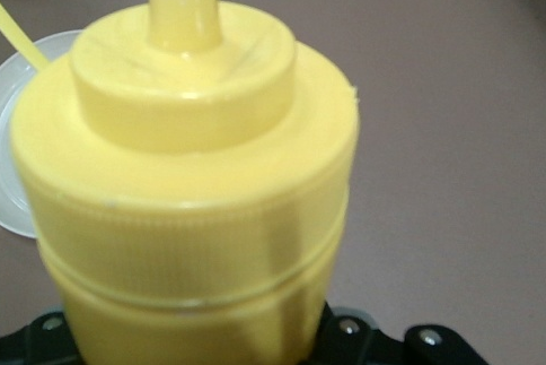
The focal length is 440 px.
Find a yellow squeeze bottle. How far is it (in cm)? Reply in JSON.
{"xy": [183, 190], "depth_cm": 6.2}
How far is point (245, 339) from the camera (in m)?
0.077
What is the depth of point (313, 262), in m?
0.080
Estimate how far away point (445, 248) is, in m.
0.356
